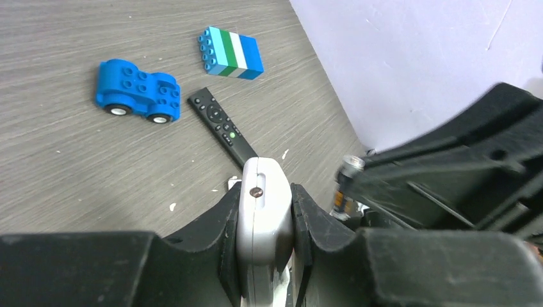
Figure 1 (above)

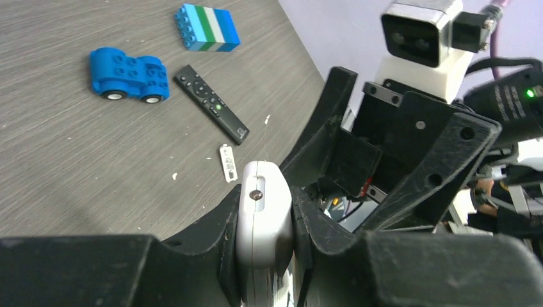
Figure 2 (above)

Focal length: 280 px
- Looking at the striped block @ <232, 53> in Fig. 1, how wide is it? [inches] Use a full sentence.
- The striped block @ <232, 53> in Fig. 1 is approximately 3 inches in width.
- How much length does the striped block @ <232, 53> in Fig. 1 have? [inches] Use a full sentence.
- The span of the striped block @ <232, 53> in Fig. 1 along its longest direction is 4 inches.
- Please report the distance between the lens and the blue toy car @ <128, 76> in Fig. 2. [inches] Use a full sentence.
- The blue toy car @ <128, 76> in Fig. 2 is at a depth of 13 inches.
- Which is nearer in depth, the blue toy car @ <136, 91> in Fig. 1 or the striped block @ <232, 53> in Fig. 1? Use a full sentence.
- From the camera's viewpoint, the closer of the blue toy car @ <136, 91> in Fig. 1 and the striped block @ <232, 53> in Fig. 1 is the blue toy car.
